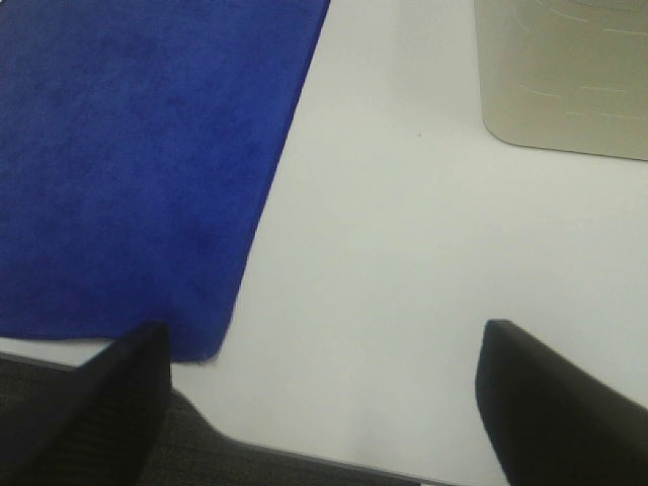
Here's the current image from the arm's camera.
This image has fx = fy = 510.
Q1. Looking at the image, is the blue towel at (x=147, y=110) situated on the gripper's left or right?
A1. left

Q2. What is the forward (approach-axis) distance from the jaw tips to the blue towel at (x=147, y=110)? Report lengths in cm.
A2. about 35.9 centimetres

